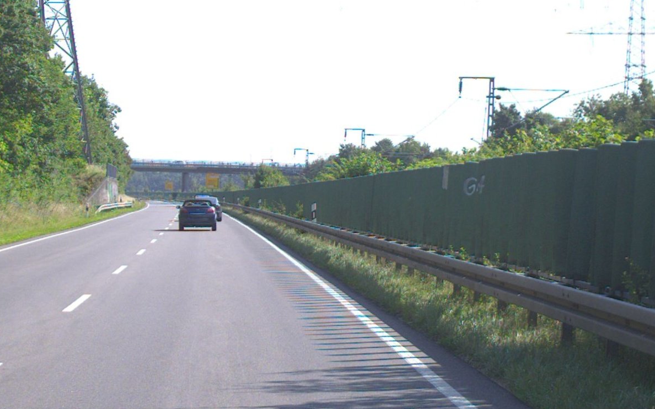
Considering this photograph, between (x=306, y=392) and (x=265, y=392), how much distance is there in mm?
428

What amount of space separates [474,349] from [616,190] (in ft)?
11.4

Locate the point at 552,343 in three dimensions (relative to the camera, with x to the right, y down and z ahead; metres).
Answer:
(2.14, 1.31, 18.10)

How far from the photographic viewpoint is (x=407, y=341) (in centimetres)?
1954

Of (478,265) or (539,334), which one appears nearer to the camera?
(539,334)

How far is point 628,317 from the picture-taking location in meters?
13.7

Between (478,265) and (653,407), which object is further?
(478,265)

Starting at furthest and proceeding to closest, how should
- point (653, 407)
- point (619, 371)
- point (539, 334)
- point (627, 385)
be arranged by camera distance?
point (539, 334), point (619, 371), point (627, 385), point (653, 407)

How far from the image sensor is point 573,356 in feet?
55.0

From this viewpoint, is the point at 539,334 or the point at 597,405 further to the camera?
the point at 539,334

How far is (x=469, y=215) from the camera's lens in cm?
2618

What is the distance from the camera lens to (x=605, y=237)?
1723 centimetres

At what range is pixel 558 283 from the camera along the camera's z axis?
16872mm

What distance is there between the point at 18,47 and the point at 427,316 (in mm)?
49674

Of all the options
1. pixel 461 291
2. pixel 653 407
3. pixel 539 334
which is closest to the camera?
pixel 653 407

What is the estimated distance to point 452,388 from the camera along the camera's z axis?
15.0 meters

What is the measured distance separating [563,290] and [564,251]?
7.03 feet

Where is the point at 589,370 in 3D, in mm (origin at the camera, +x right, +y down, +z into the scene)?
(2067, 1307, 15036)

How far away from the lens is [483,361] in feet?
58.0

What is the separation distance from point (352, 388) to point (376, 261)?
2165 centimetres

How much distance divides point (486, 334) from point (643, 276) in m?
4.05

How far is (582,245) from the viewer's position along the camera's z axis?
58.5 ft

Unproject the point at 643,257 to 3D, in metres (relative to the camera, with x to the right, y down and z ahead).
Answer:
(2.53, 0.42, 15.22)
